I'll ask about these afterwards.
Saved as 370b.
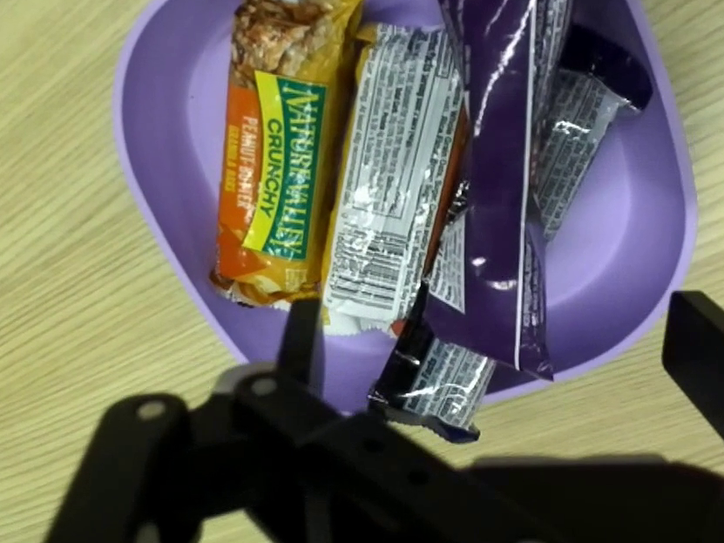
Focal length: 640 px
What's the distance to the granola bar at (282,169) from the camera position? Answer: 22.0 centimetres
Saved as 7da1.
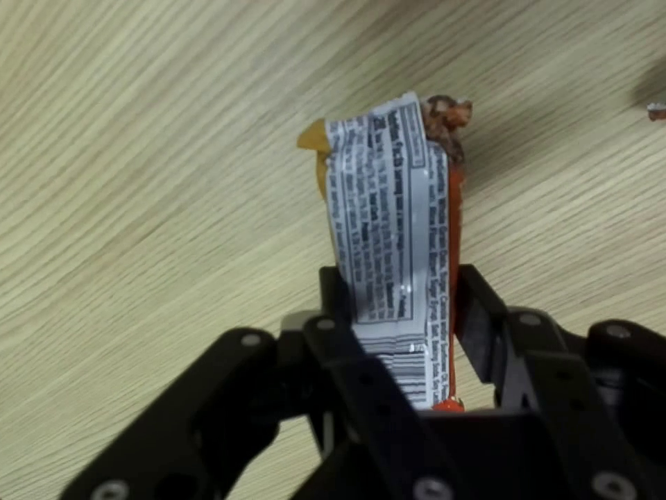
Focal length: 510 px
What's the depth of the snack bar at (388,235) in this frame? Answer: 14.8 centimetres
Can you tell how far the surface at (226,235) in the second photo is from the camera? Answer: 24.4 centimetres
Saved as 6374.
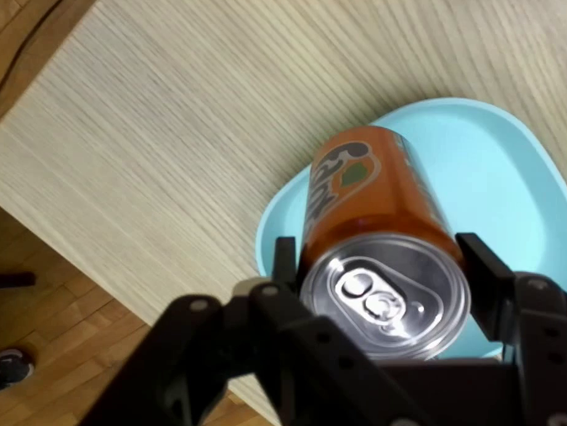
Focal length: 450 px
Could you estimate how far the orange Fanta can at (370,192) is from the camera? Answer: 15.8 centimetres
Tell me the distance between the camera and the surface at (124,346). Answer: 133.2 centimetres
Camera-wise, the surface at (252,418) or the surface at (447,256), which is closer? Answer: The surface at (447,256)
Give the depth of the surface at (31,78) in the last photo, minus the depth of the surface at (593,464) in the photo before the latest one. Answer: 98.0 centimetres
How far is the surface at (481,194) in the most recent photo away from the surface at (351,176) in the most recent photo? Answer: 14.4 centimetres
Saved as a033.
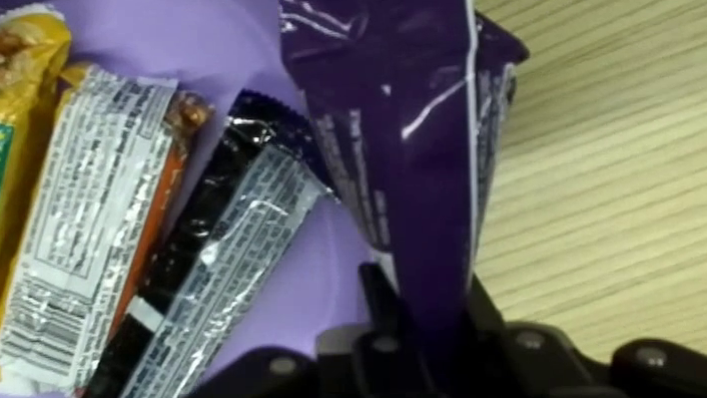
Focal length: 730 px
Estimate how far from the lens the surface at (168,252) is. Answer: 22.7 centimetres
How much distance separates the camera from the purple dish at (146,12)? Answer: 23.1 centimetres
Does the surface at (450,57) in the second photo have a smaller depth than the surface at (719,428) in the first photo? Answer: Nope
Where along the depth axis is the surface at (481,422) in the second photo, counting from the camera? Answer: 9.8 centimetres
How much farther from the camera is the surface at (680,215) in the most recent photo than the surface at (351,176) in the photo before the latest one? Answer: 8.2 centimetres
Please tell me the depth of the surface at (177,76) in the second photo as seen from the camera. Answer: 20.5 centimetres
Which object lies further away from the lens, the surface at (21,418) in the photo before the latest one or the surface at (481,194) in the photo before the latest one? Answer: The surface at (21,418) in the photo before the latest one
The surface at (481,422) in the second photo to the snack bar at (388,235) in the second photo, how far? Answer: 6.3 centimetres
